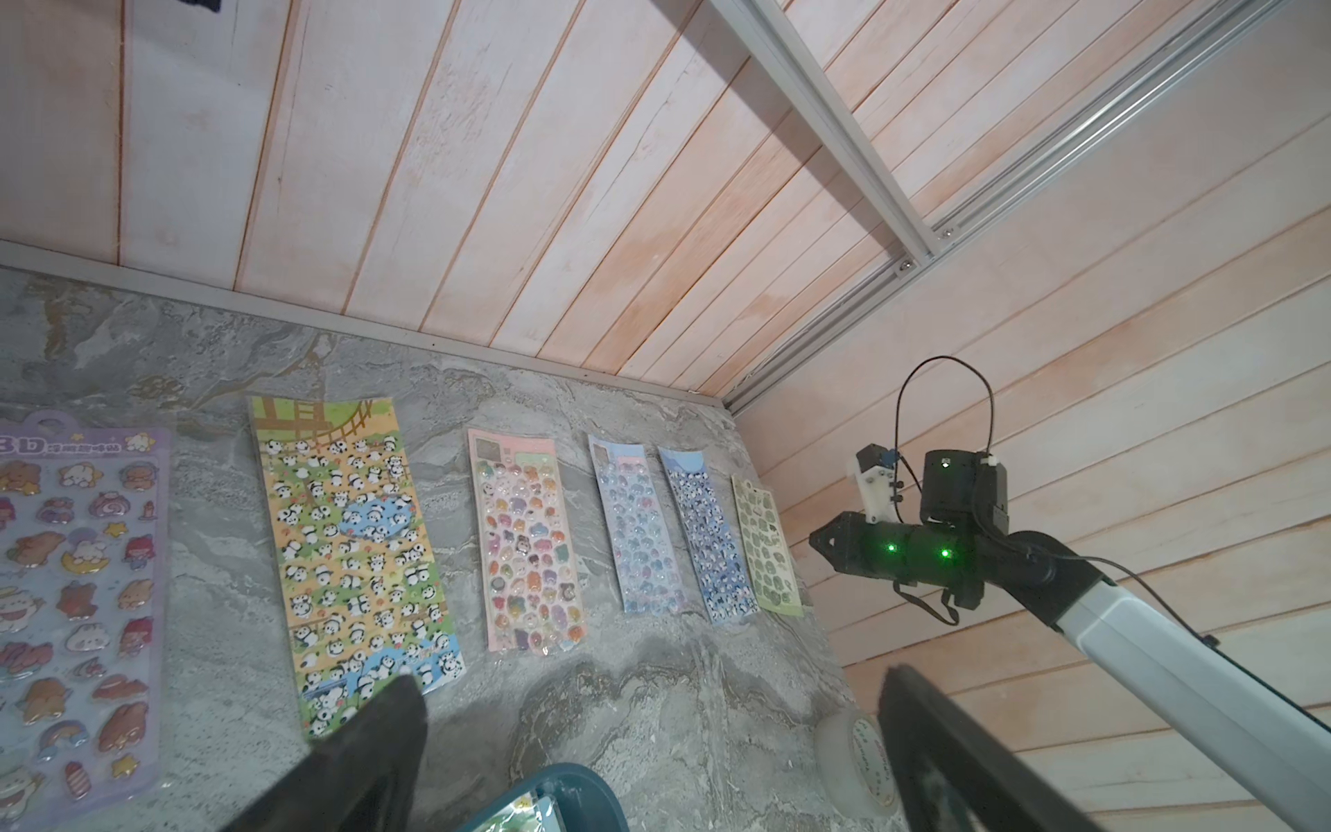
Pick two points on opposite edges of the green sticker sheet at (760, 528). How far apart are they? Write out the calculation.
Real size ~ 18.5 cm
Opposite edges: (749, 482), (782, 613)
Size in the image = sqrt((782 - 749)**2 + (613 - 482)**2) = 135 px
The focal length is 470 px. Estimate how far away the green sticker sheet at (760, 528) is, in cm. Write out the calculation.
Distance from the camera = focal length * real size / size in the image = 470 * 18.5 / 135 = 64.4 cm
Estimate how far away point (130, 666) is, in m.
0.234
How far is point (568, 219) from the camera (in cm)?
44.3
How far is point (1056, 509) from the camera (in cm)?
56.8
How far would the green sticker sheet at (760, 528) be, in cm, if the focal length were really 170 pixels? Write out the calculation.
Distance from the camera = focal length * real size / size in the image = 170 * 18.5 / 135 = 23.3 cm
